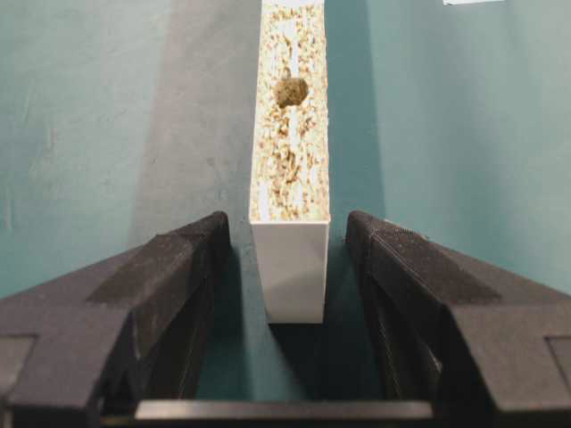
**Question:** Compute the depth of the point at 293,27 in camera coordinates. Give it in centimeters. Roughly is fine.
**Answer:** 15 centimeters

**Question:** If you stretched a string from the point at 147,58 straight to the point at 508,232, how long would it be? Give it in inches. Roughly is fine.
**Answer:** 6 inches

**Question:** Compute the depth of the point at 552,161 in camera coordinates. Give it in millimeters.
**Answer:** 188 millimeters

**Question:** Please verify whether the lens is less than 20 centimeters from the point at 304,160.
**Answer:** yes

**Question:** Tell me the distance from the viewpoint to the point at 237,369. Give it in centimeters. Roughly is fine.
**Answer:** 16 centimeters

